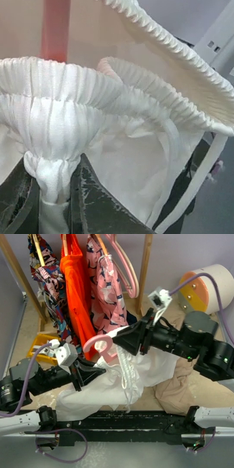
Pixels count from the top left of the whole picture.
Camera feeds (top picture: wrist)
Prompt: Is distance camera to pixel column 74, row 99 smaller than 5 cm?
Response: Nope

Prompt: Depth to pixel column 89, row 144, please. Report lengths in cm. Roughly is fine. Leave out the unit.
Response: 13

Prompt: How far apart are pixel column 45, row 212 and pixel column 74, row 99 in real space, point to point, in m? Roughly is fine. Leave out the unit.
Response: 0.03

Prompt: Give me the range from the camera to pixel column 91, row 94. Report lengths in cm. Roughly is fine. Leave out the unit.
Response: 11

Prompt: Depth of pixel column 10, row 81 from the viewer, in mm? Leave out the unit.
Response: 108

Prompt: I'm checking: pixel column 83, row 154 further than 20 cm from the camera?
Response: Nope

